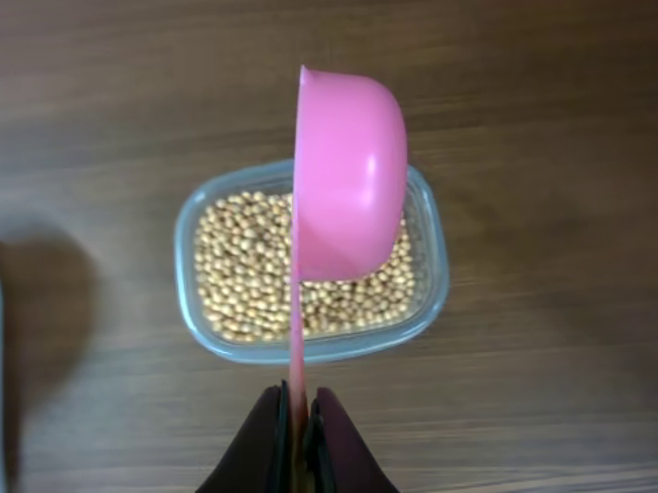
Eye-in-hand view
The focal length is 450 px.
how far is it pixel 596,182 to pixel 532,317
[inches]
4.5 in
how far is it pixel 192,436 to pixel 254,163
[inches]
8.3 in
how far is it pixel 143,362 to pixel 187,341
[inches]
1.4 in
At what distance from the camera does pixel 143,362 appear? [inches]
12.7 in
Camera-to-pixel 596,182 range? [inches]
13.7 in
Find the depth of pixel 187,341. [inches]
12.8 in
How far does pixel 254,163 lie from the point of view of this shot? [inches]
13.9 in
